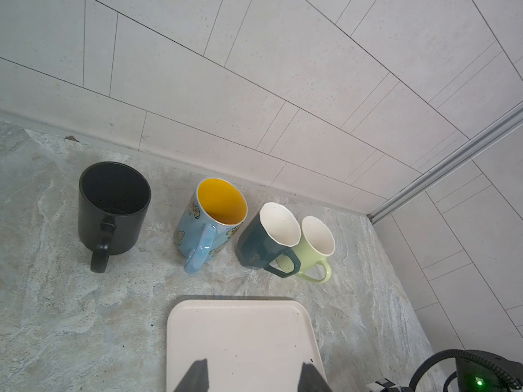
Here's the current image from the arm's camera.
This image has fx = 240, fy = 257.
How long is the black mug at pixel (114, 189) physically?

It's 11.9cm long.

